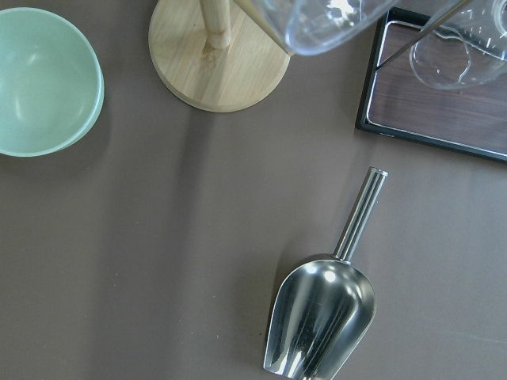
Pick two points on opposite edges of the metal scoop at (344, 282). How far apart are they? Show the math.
Actual span ≈ 7.7 cm
Opposite edges: (307, 260), (375, 300)
Span in the image = √((375 − 307)² + (300 − 260)²) = 79 px
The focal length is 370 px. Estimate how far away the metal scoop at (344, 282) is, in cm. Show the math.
Depth = focal length × actual span / span in the image = 370 × 7.7 / 79 = 36.1 cm
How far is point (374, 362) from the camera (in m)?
0.399
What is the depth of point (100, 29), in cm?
38.5
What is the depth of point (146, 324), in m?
0.387
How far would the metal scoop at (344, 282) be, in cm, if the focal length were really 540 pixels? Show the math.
Depth = focal length × actual span / span in the image = 540 × 7.7 / 79 = 52.6 cm
